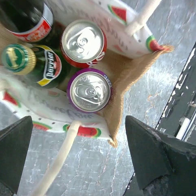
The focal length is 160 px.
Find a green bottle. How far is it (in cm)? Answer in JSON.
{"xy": [19, 58], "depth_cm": 13.6}
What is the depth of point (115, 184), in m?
0.351
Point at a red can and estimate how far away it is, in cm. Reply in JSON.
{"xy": [83, 42], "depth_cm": 20.3}
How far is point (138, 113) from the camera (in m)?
0.331
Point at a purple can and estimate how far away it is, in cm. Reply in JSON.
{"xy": [89, 91], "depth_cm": 21.2}
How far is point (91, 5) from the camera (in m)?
0.194
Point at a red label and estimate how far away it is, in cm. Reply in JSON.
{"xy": [37, 33], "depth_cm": 18.6}
